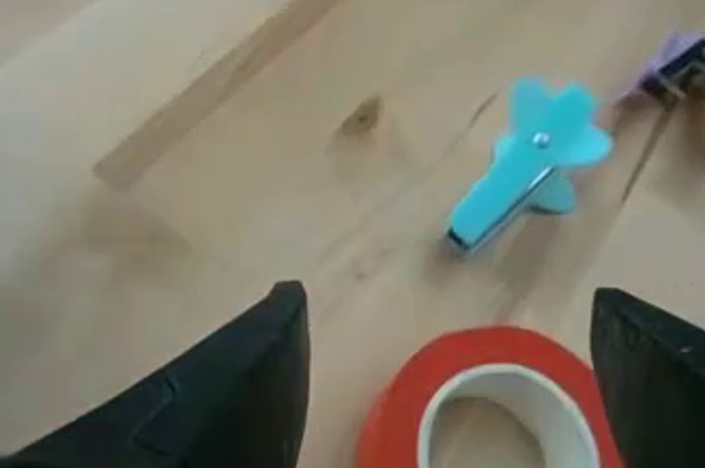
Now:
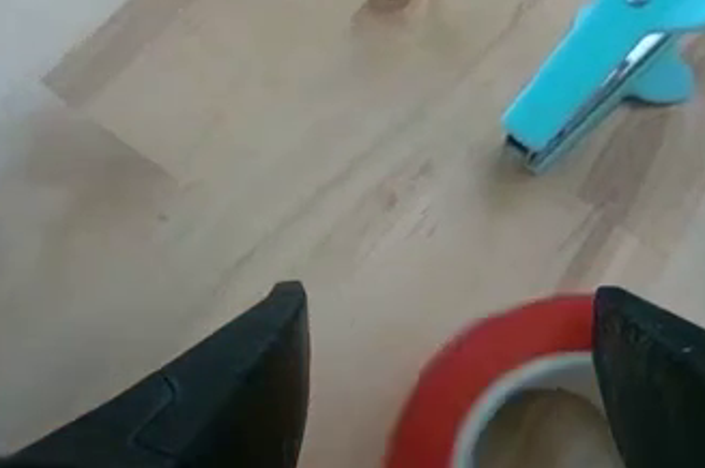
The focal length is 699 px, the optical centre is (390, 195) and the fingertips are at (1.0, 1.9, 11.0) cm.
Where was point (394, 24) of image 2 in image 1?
[364, 142]
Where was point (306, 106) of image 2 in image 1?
[298, 200]
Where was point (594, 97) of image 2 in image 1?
[509, 206]
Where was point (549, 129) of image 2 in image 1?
[478, 228]
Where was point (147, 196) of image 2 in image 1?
[177, 263]
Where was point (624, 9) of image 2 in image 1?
[531, 149]
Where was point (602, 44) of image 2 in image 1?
[517, 170]
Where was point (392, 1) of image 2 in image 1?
[362, 124]
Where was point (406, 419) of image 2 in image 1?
[375, 424]
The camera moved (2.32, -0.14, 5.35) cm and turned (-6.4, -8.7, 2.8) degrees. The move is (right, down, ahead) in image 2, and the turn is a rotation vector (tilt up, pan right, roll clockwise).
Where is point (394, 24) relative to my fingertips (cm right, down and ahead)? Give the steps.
Match in image 1: (364, 142)
Lens distortion: small
With the camera's turn undone = (364, 142) rotated by (6.4, 8.7, -2.8) degrees = (466, 61)
Disparity in x = 466 - 394 = 72 px
Pixels from centre = 466 - 390 = 76 px
Depth = (focal length · move right - pixels from centre · move ahead) / disparity = (699 · 2.32 - 76 · 5.35) / 72 = (1621.68 - 406.6) / 72 = 1215.08 / 72 = 16.9 cm
Right of the camera = (x - centre x) · depth / focal length = (394 - 390) · 16.9 / 699 = 0.1 cm
Down from the camera = (y - centre y) · depth / focal length = (24 - 195) · 16.9 / 699 = -4.1 cm
Offset = (right, down, depth) - fingertips = (0.1, -4.1, 16.9) - (1.0, 1.9, 11.0) = (-0.9, -6.0, 5.9) cm
Between the fingers? no
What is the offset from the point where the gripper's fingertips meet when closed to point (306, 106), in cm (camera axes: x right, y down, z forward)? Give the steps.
Match in image 1: (298, 200)
Lens distortion: small
With the camera's turn undone = (298, 200) rotated by (6.4, 8.7, -2.8) degrees = (403, 124)
Disparity in x = 403 - 306 = 97 px
Pixels from centre = 403 - 390 = 13 px
Depth = (focal length · move right - pixels from centre · move ahead) / disparity = (699 · 2.32 - 13 · 5.35) / 97 = (1621.68 - 69.55) / 97 = 1552.13 / 97 = 16.0 cm
Right of the camera = (x - centre x) · depth / focal length = (306 - 390) · 16.0 / 699 = -1.9 cm
Down from the camera = (y - centre y) · depth / focal length = (106 - 195) · 16.0 / 699 = -2.0 cm
Offset = (right, down, depth) - fingertips = (-1.9, -2.0, 16.0) - (1.0, 1.9, 11.0) = (-2.9, -3.9, 5.0) cm
Between the fingers? no
